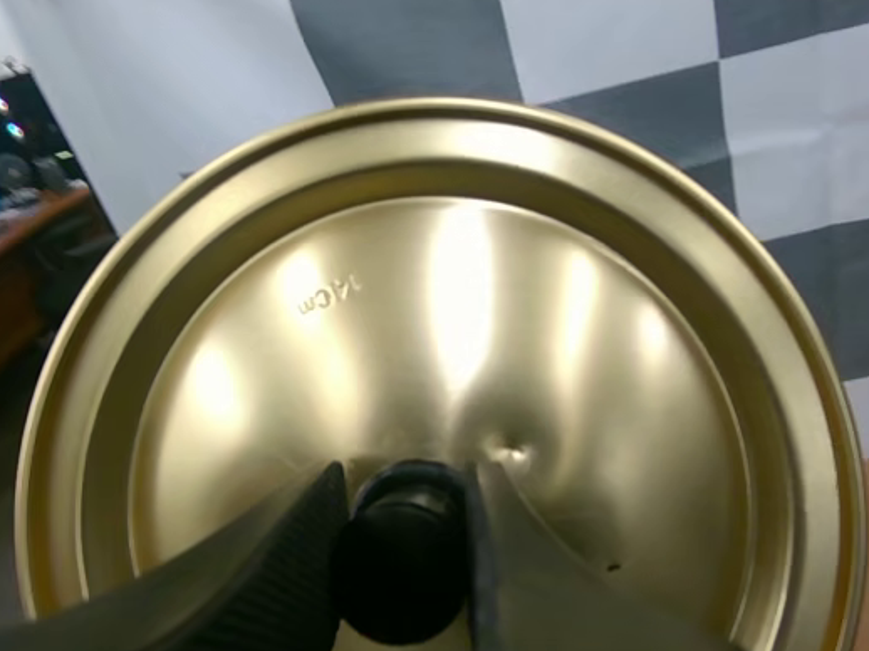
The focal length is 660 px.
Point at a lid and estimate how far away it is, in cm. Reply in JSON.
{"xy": [443, 281], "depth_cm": 14.9}
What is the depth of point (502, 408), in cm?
14.6
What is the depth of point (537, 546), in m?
0.09
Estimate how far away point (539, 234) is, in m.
0.15
